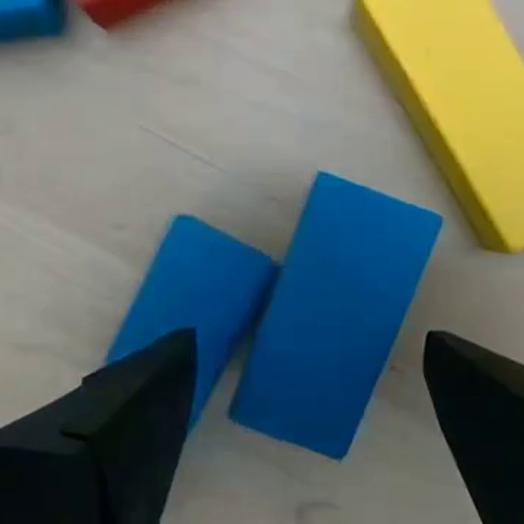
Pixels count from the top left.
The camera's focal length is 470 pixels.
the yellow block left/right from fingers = 3.8 centimeters right
